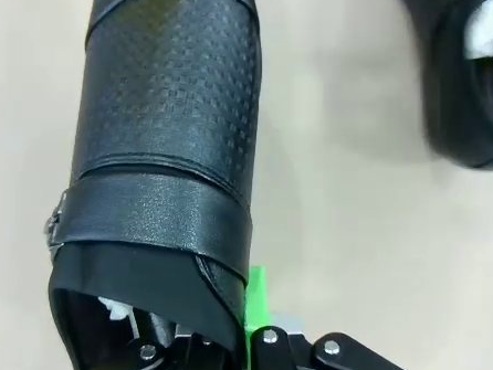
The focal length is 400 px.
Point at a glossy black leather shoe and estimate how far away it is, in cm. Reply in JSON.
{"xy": [151, 225], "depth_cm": 10.6}
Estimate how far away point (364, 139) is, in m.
0.308
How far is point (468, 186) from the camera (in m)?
0.313
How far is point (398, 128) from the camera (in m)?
0.306
